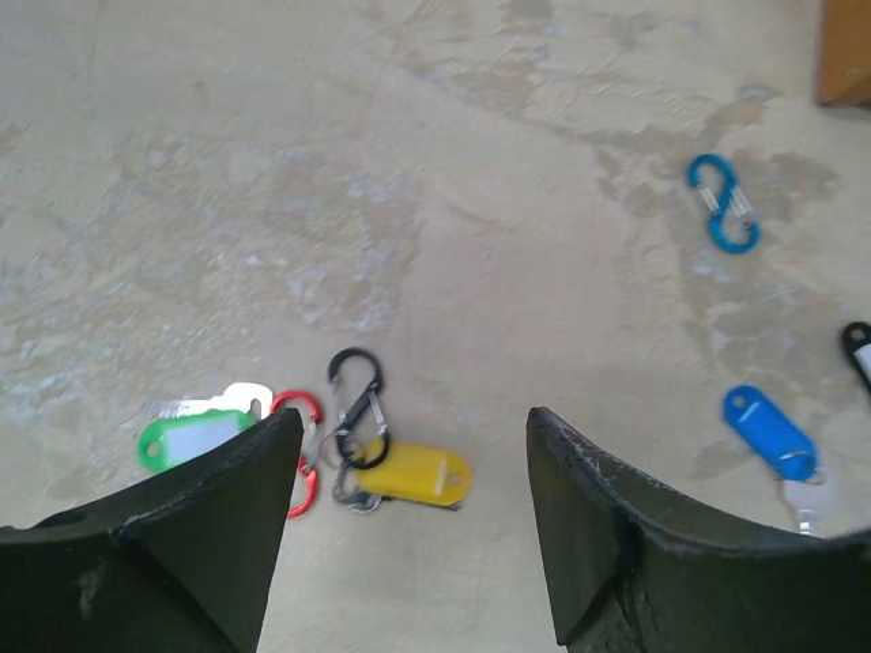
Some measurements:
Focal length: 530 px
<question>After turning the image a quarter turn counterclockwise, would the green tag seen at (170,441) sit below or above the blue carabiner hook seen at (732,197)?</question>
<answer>below</answer>
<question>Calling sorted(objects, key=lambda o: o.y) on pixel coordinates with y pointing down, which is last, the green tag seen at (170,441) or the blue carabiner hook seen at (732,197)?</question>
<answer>the green tag</answer>
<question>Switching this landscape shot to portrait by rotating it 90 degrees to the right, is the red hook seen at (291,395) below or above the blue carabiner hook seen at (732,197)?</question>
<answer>above</answer>
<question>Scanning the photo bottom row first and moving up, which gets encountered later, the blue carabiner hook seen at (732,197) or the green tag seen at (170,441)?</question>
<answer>the blue carabiner hook</answer>
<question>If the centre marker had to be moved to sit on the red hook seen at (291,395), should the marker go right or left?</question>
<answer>left</answer>
